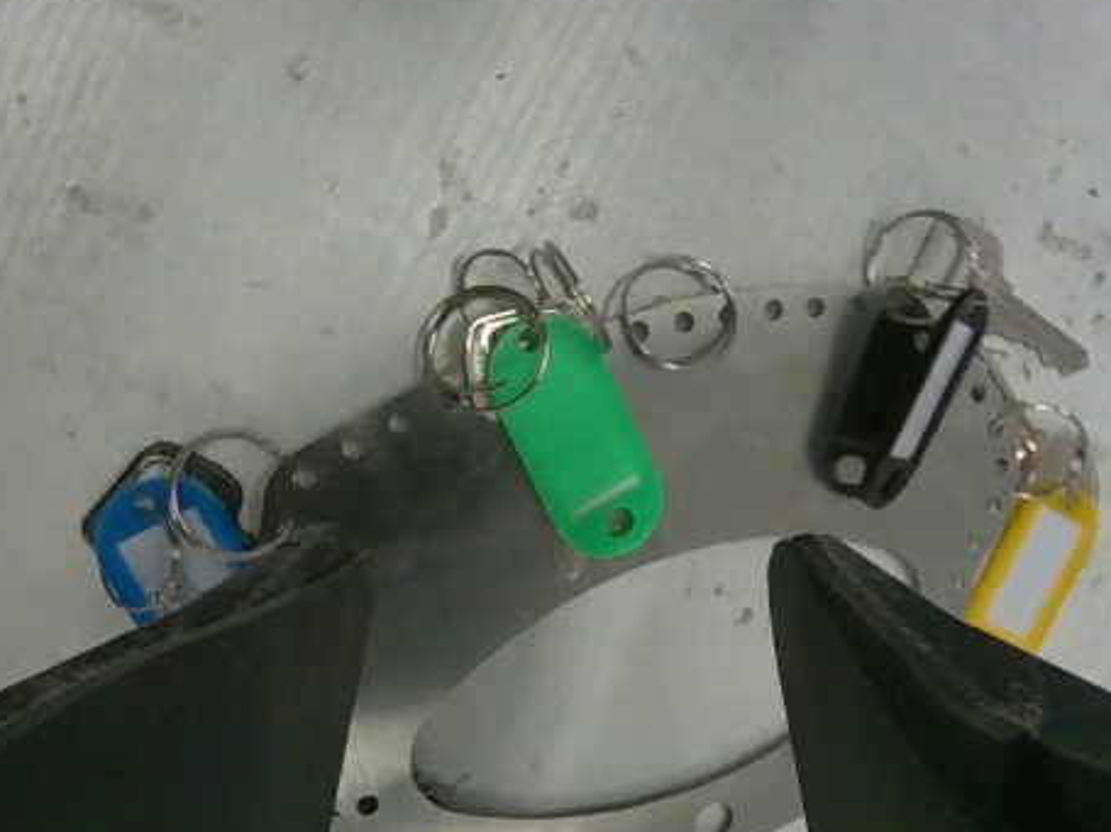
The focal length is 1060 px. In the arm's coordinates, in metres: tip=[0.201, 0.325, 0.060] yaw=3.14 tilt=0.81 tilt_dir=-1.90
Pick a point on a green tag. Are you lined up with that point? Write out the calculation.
Green tag: at (589, 467)
Spot straight below the gripper: (474, 495)
Offset right in the image ≈ 0.018 m
Offset up in the image ≈ 0.006 m
Image right, in the arm's axes = (cos(yaw), sin(yaw)) = (cos(3.14), sin(3.14)) = (-1.000, 0.002)
Image up, in the arm's axes = (-sin(yaw), cos(yaw)) = (-0.002, -1.000)
Move = offset right * image right + offset up * image up = 0.018 * (-1.000, 0.002) + 0.006 * (-0.002, -1.000) = (-0.018, -0.006) m
New position = tip + move = (0.201, 0.325) + (-0.018, -0.006) = (0.183, 0.319) m
Length of the move = sqrt((-0.018)^2 + (-0.006)^2) = 0.019 m
Lined up (within 0.02 m)? 0.019 < 0.02, so yes
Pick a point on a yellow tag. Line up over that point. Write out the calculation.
Yellow tag: at (1048, 535)
Spot straight below the gripper: (474, 495)
Offset right in the image ≈ 0.135 m
Offset up in the image ≈ -0.017 m
Image right, in the arm's axes = (cos(yaw), sin(yaw)) = (cos(3.14), sin(3.14)) = (-1.000, 0.002)
Image up, in the arm's axes = (-sin(yaw), cos(yaw)) = (-0.002, -1.000)
Move = offset right * image right + offset up * image up = 0.135 * (-1.000, 0.002) + (-0.017) * (-0.002, -1.000) = (-0.135, 0.017) m
New position = tip + move = (0.201, 0.325) + (-0.135, 0.017) = (0.066, 0.342) m
Length of the move = sqrt((-0.135)^2 + 0.017^2) = 0.136 m
Lined up before moving (within 0.02 m)? 0.136 >= 0.02, so no
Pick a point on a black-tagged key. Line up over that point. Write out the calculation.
Black-tagged key: at (919, 347)
Spot straight below the gripper: (474, 495)
Offset right in the image ≈ 0.090 m
Offset up in the image ≈ 0.027 m
Image right, in the arm's axes = (cos(yaw), sin(yaw)) = (cos(3.14), sin(3.14)) = (-1.000, 0.002)
Image up, in the arm's axes = (-sin(yaw), cos(yaw)) = (-0.002, -1.000)
Move = offset right * image right + offset up * image up = 0.090 * (-1.000, 0.002) + 0.027 * (-0.002, -1.000) = (-0.090, -0.027) m
New position = tip + move = (0.201, 0.325) + (-0.090, -0.027) = (0.111, 0.298) m
Length of the move = sqrt((-0.090)^2 + (-0.027)^2) = 0.094 m
Lined up before moving (within 0.02 m)? 0.094 >= 0.02, so no
